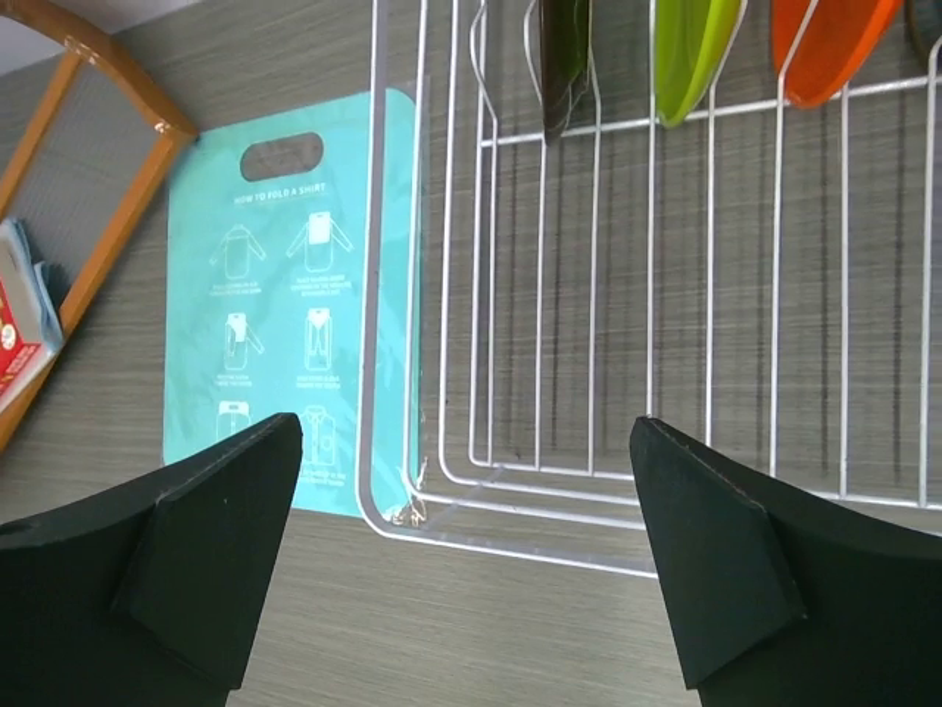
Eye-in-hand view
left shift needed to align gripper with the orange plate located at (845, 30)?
no
